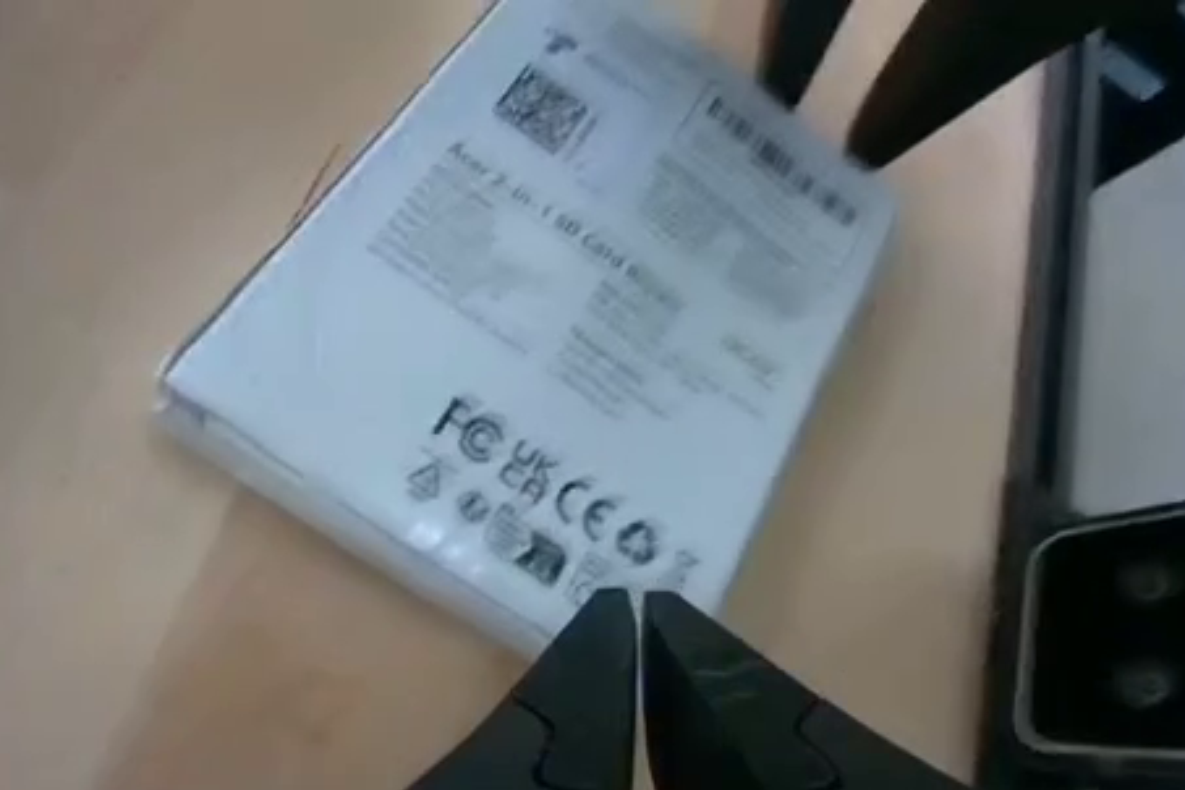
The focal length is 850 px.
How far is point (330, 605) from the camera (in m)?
0.123
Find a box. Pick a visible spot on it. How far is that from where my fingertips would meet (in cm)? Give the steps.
Where the fingertips would meet: pixel (640, 626), depth ≈ 11.0 cm
Box: pixel (506, 367), depth ≈ 13.3 cm
Forward = object depth - fingertip depth = 13.3 - 11.0 = 2.3 cm
Right of the fingertips ≈ -1.9 cm
Down from the fingertips ≈ -3.6 cm
Distance = √(forward² + right² + down²) = √(2.3² + (-1.9)² + (-3.6)²) = 4.7 cm
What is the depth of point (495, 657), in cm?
13.0
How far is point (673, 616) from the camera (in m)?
0.095
